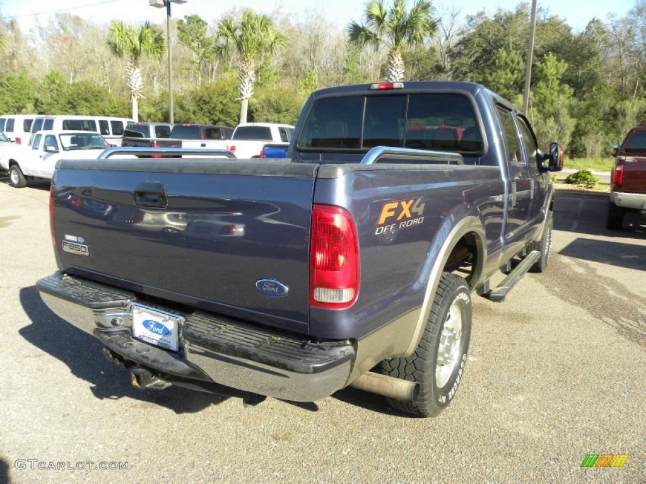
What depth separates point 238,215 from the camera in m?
2.29

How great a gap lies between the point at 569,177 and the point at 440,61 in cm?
3052

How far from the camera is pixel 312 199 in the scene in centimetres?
211

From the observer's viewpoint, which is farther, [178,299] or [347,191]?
[178,299]

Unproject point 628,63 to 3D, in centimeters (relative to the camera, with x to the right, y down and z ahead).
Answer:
(2389, -1393, 3950)

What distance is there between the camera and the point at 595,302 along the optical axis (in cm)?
546

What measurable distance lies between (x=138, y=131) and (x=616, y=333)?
17004 mm

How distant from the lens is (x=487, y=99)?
4043 millimetres

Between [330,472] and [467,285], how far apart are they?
1.63 meters

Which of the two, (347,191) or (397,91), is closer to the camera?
(347,191)

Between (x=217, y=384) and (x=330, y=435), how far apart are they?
0.78 meters

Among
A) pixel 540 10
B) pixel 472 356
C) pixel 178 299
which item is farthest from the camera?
pixel 540 10

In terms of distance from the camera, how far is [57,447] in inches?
109

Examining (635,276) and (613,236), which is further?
(613,236)

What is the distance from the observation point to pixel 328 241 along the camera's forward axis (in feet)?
6.91

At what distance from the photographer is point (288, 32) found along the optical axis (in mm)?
56344

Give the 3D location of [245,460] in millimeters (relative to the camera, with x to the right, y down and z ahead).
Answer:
(-409, 1162, 2678)

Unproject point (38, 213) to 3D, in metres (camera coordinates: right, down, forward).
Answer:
(-5.90, -0.59, 10.46)

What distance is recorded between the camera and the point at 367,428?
2986 millimetres

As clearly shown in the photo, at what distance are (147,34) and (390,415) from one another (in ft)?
97.1

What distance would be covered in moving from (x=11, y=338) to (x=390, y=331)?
11.1 feet

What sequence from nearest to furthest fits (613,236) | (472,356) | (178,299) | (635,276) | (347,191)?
1. (347,191)
2. (178,299)
3. (472,356)
4. (635,276)
5. (613,236)

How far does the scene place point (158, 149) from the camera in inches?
142
